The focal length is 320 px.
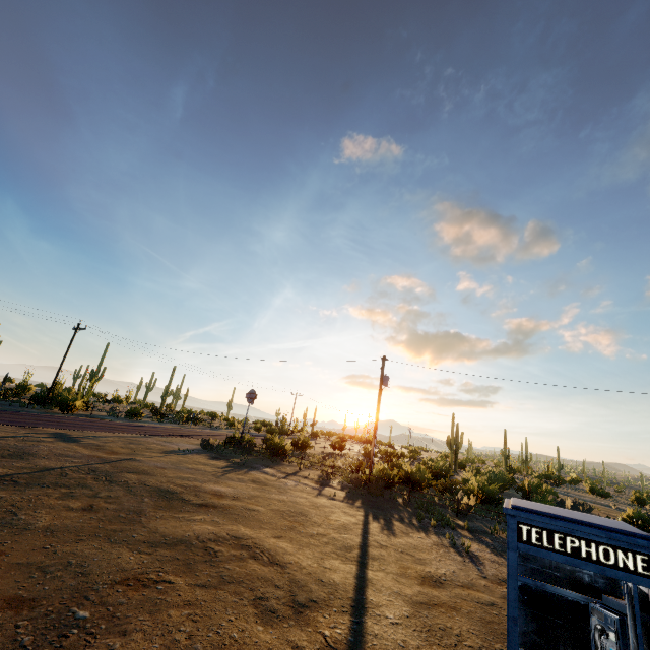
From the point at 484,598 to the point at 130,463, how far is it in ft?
44.4

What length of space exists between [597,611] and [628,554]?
944 mm

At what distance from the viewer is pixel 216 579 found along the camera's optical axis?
6.20m

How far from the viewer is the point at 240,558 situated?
7250 millimetres

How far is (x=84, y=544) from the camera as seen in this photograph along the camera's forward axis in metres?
6.59

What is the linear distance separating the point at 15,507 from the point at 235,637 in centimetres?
676

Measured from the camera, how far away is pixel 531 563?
330 centimetres

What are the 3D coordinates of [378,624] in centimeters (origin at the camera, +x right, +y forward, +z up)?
(93, 568, -523)

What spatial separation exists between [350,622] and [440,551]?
240 inches

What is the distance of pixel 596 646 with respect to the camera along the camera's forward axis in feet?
8.87

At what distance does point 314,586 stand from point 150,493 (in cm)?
675

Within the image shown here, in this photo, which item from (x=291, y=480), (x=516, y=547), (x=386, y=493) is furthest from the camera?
(x=386, y=493)

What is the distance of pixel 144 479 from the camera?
464 inches

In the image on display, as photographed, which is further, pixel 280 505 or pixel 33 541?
pixel 280 505

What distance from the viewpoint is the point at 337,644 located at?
4980 mm

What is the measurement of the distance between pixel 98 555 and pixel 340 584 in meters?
4.85

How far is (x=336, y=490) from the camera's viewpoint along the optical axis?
56.7 ft

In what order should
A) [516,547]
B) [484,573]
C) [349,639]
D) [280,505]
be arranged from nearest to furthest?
[516,547] → [349,639] → [484,573] → [280,505]

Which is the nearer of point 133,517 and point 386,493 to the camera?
point 133,517

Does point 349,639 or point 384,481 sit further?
point 384,481

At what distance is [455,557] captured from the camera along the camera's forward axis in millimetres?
10047

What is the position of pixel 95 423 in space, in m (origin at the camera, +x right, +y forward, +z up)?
(-17.93, 25.44, -7.67)

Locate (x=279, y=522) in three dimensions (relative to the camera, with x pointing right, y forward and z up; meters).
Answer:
(-1.42, 10.20, -6.20)
